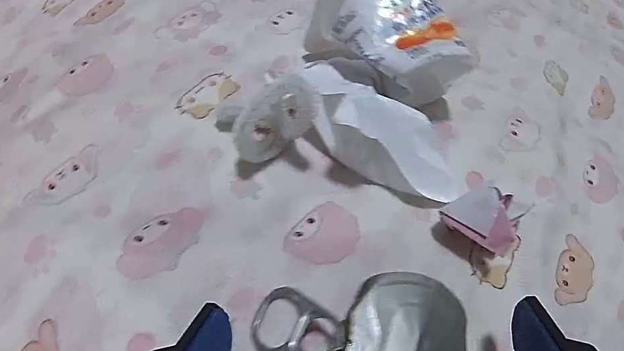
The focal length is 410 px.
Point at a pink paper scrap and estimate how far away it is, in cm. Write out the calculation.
Position in the image: (481, 219)
Opposite edges: (458, 197), (516, 235)
Apparent size = √((516 - 458)² + (235 - 197)²) = 69 px
True size ≈ 2.8 cm
Depth = focal length · true size / apparent size = 410 · 2.8 / 69 = 16.6 cm
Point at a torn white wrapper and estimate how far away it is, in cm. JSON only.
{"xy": [384, 136], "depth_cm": 16.1}
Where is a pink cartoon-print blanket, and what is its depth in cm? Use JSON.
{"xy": [37, 189], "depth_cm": 12.0}
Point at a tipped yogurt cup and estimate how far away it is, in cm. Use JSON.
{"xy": [404, 35], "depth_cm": 16.5}
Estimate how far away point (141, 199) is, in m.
0.133
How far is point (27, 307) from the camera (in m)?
0.096
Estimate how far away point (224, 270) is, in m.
0.125
